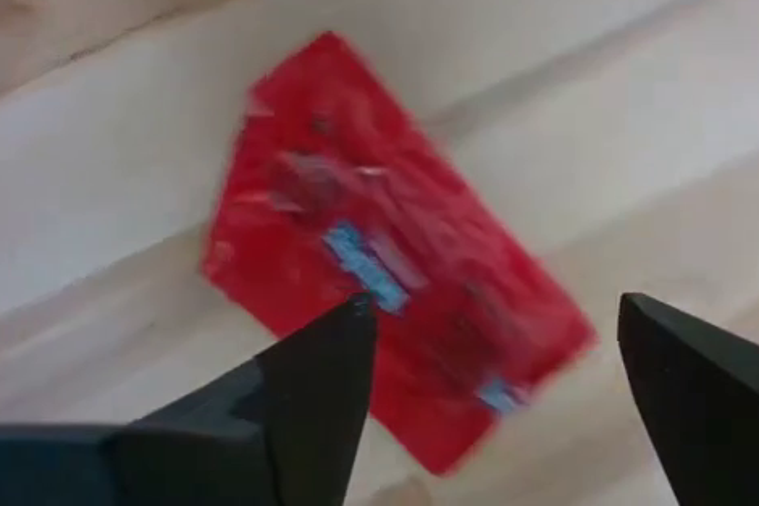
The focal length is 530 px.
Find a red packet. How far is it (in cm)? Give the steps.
Position in the image: (352, 215)
Endpoints: (245, 124), (500, 414)
Size in the image = sqrt((500 - 245)^2 + (414 - 124)^2) = 386 px
True size ≈ 10.3 cm
Depth = focal length * true size / size in the image = 530 * 10.3 / 386 = 14.1 cm
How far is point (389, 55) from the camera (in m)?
0.13
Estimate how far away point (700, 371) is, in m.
0.08
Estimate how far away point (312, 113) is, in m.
0.13
